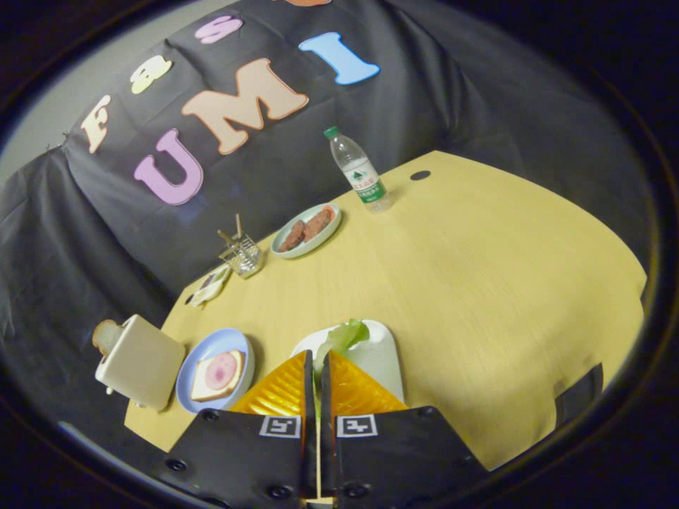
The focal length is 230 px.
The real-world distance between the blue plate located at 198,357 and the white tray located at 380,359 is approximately 37.1 centimetres.
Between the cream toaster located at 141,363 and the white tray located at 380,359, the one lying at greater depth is the cream toaster.
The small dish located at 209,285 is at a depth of 67.1 centimetres.
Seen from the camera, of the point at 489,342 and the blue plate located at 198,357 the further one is the blue plate located at 198,357.
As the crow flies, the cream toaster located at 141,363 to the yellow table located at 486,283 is 61.0 centimetres.
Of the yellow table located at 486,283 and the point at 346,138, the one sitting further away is the point at 346,138.
